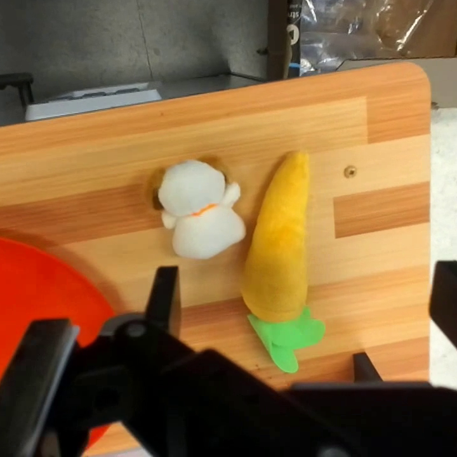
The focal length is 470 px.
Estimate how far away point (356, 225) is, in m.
0.32
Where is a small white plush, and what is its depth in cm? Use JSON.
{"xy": [196, 195], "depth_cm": 26.0}
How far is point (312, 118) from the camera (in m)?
0.29
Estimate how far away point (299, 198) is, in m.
0.29
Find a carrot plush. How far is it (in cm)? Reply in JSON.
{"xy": [275, 271], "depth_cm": 29.0}
